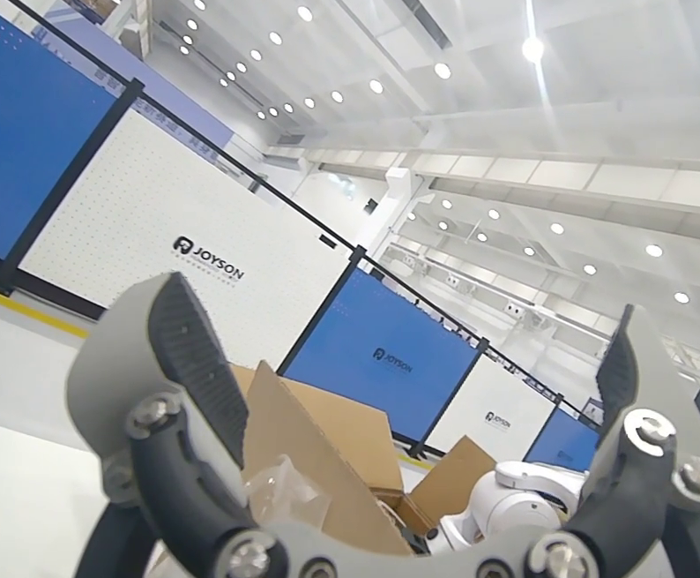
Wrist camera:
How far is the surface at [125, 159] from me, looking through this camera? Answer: 2.19 m
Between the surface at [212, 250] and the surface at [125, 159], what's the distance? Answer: 0.61 m
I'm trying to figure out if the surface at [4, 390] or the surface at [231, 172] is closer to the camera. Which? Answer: the surface at [4, 390]
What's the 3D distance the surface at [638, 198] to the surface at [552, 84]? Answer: 3.06 m
